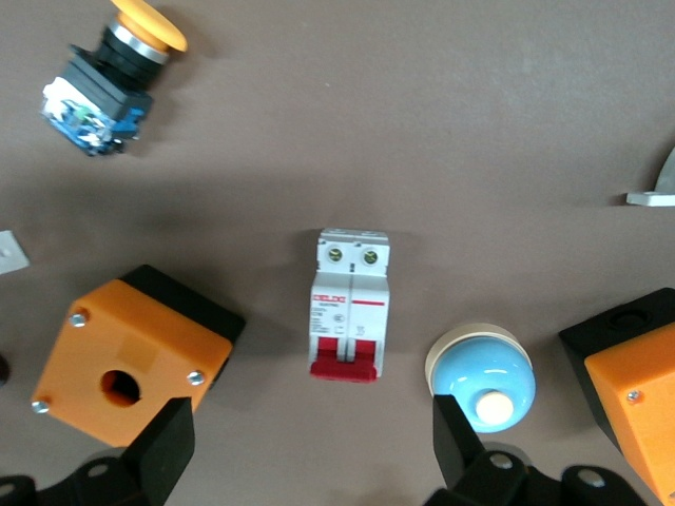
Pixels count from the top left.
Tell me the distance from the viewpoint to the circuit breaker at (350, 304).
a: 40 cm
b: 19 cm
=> b
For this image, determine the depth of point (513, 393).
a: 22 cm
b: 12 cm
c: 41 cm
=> a
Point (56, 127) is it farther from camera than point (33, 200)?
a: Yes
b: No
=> b
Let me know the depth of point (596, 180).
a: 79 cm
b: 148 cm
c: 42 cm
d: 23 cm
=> d
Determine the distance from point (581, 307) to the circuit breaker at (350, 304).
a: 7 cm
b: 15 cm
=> b
